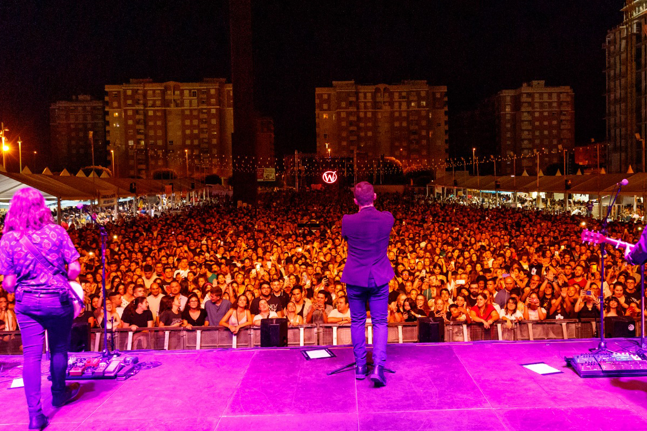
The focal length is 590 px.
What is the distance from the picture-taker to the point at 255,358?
4.76 metres

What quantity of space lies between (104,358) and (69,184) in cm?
1717

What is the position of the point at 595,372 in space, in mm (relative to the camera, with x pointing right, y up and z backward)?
(1871, -1078, -4019)

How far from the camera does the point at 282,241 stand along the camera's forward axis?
46.3ft

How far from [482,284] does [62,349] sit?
542cm

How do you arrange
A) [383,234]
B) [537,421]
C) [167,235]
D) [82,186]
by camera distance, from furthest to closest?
[82,186] → [167,235] → [383,234] → [537,421]

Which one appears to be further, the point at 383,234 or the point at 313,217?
the point at 313,217

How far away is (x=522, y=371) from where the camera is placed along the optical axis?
4.23 m

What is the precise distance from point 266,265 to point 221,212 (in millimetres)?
18325

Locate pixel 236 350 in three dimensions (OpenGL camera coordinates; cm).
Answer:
(-74, -115, -505)

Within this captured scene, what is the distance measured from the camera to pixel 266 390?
3988 mm

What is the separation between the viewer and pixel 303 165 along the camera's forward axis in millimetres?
72254

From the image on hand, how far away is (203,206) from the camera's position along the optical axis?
3930cm

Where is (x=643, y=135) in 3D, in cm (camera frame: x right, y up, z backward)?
(3792, 948, -6947)

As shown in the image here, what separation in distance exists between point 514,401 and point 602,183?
71.2 ft

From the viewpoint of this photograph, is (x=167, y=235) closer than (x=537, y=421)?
No

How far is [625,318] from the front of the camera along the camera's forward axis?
5.36m

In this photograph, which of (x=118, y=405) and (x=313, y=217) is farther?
(x=313, y=217)

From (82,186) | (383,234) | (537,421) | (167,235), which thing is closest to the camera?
(537,421)

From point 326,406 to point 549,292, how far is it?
5092 mm

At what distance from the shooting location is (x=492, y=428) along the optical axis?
323 cm

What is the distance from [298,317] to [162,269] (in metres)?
3.46

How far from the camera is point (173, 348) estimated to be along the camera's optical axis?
242 inches
